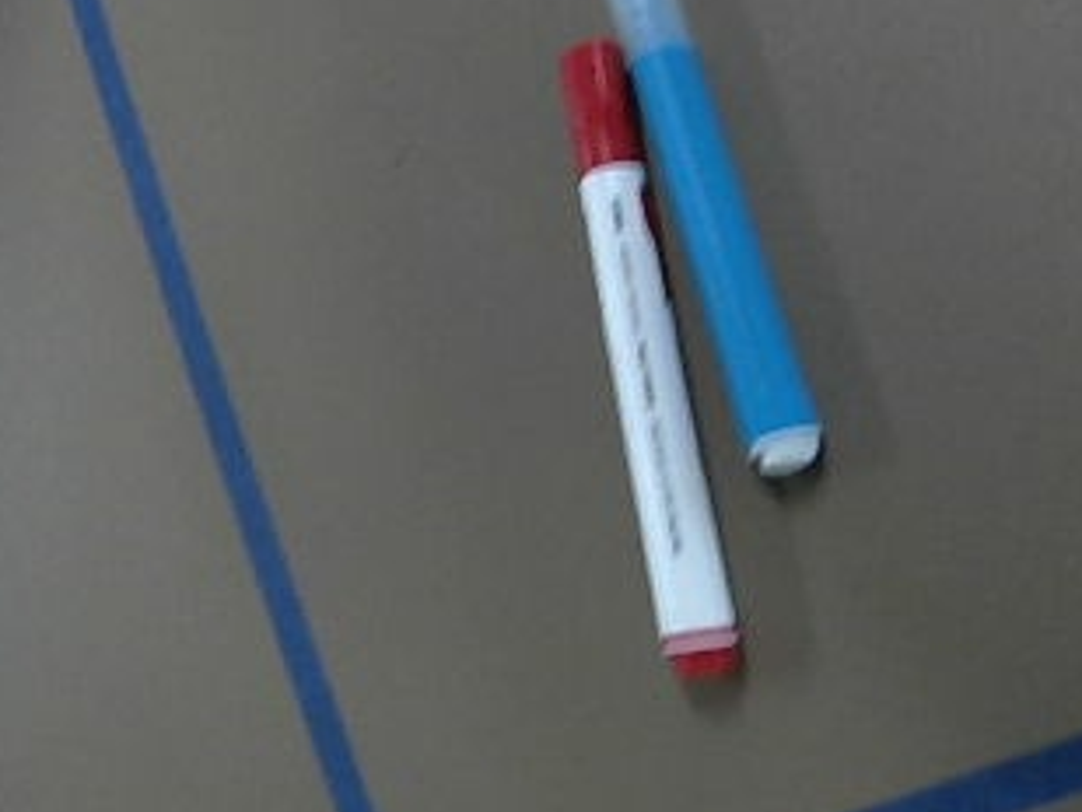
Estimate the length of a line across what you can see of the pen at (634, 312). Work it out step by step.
Real size ~ 14.2 cm
Opposite edges: (581, 48), (707, 676)
Size in pixels = sqrt((707 - 581)**2 + (676 - 48)**2) = 641 px
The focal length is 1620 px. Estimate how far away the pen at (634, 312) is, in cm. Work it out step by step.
Depth = focal length * real size / size in pixels = 1620 * 14.2 / 641 = 35.9 cm
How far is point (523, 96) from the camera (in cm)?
38.6
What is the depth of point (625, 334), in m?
0.349
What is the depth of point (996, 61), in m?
0.330
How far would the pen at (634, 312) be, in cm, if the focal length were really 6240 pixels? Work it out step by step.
Depth = focal length * real size / size in pixels = 6240 * 14.2 / 641 = 138.2 cm
